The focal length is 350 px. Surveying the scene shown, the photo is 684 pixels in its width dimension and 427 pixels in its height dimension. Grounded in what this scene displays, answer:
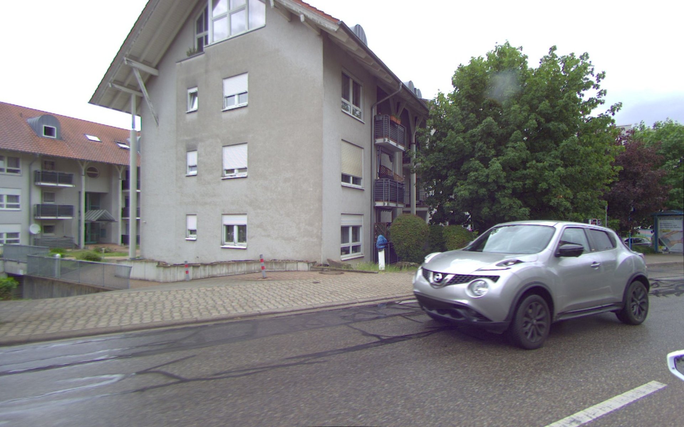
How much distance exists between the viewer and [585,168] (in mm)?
13953

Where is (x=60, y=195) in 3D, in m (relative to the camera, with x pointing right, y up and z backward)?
(-26.26, 1.81, -32.38)

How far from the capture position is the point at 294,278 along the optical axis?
29.7 ft

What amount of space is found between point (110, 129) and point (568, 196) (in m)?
44.2

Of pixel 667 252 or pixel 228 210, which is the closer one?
pixel 228 210

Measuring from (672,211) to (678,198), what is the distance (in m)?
1.70

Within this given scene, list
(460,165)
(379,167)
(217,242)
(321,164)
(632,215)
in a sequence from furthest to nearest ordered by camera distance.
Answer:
(632,215) > (379,167) > (217,242) > (460,165) > (321,164)

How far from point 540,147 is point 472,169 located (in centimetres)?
270

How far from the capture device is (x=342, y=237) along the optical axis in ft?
48.2

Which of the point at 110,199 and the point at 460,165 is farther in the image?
the point at 110,199

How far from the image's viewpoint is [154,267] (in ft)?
51.9

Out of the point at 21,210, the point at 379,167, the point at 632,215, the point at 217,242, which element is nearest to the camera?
the point at 217,242

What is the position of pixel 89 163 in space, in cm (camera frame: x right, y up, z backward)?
(-2556, 503, -3509)

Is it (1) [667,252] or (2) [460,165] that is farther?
(1) [667,252]

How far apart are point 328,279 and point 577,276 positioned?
18.3 ft

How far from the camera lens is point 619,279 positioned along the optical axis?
5290mm

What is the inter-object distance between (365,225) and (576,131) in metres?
8.93

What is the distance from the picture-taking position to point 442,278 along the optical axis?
5103 millimetres

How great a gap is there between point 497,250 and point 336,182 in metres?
8.73

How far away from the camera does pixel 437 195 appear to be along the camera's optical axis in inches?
604

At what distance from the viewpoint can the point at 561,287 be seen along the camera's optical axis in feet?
15.2

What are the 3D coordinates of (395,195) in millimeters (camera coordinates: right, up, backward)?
(2479, 929, -16899)

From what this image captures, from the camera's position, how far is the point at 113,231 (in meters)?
36.4
